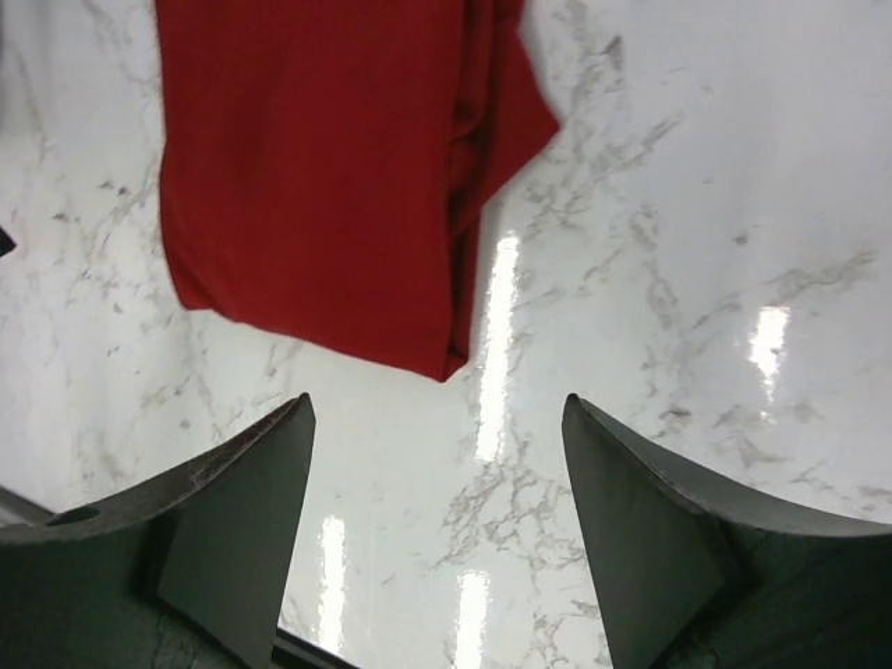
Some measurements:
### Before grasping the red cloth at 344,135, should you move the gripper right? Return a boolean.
false

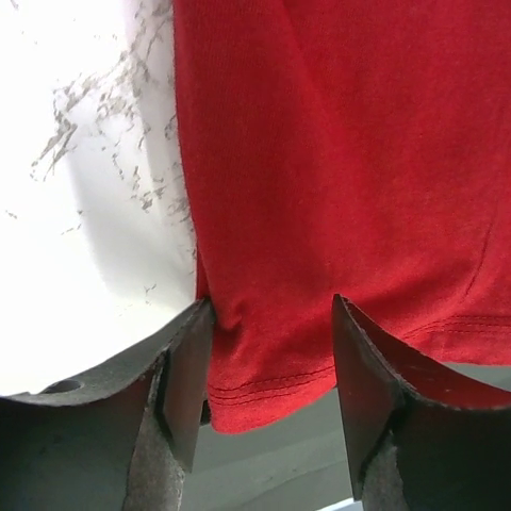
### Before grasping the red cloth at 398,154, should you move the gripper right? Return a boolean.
true

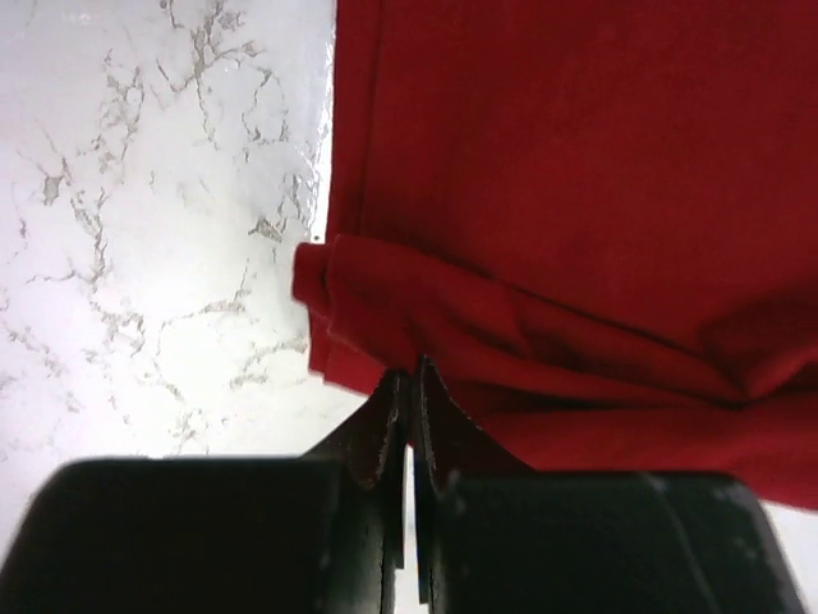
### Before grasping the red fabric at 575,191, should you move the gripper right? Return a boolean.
true

